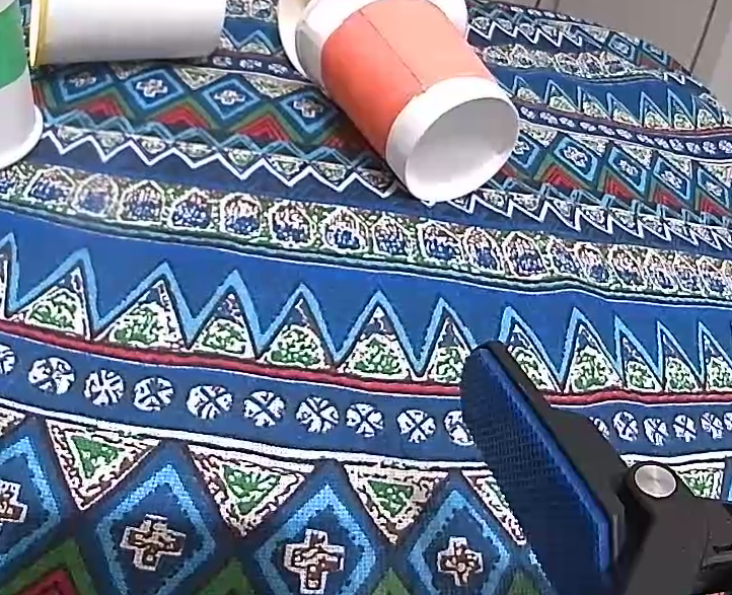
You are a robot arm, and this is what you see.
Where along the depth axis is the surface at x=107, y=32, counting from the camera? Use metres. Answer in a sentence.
The distance between the lens and the surface at x=107, y=32 is 0.244 metres.
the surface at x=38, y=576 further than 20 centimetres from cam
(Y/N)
N
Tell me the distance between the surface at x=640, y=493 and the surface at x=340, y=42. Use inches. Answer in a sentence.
The surface at x=640, y=493 and the surface at x=340, y=42 are 8.6 inches apart.
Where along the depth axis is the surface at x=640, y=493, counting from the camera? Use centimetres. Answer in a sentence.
Along the camera's viewing axis, the surface at x=640, y=493 is 7.8 centimetres out.
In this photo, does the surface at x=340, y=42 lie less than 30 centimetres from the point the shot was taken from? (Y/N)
Y
